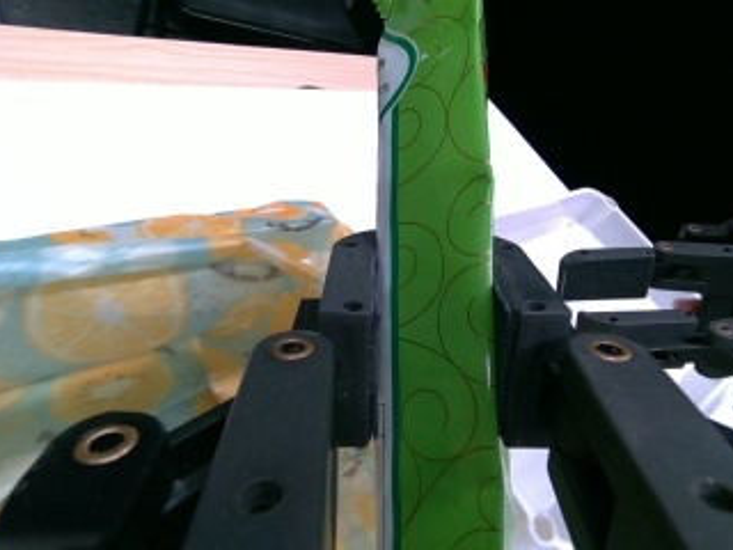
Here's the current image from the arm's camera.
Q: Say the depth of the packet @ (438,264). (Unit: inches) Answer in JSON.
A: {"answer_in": 3.5}
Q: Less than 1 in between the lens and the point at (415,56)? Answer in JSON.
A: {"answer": false}
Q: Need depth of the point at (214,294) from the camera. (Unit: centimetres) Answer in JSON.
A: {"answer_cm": 20.2}
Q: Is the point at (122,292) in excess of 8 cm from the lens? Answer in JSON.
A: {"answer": true}
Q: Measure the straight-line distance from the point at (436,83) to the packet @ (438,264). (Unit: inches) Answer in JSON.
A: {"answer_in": 1.3}
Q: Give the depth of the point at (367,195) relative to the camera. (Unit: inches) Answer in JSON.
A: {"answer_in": 15.9}
